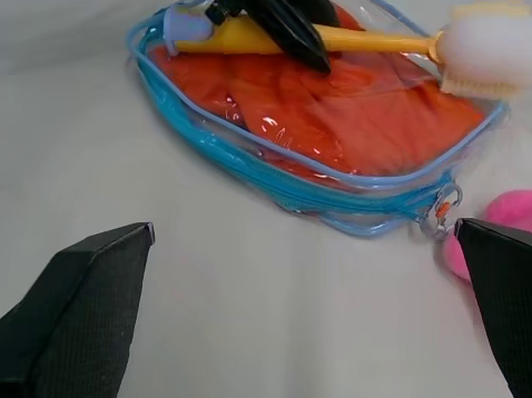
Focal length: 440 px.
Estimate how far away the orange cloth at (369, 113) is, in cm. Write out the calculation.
Real span ≈ 18.3 cm
Endpoints: (206, 109), (483, 117)
Apparent span = √((483 − 206)² + (117 − 109)²) = 277 px
Depth = focal length × real span / apparent span = 440 × 18.3 / 277 = 29.1 cm
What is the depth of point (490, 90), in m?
0.28
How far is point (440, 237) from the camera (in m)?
0.25
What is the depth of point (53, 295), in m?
0.07
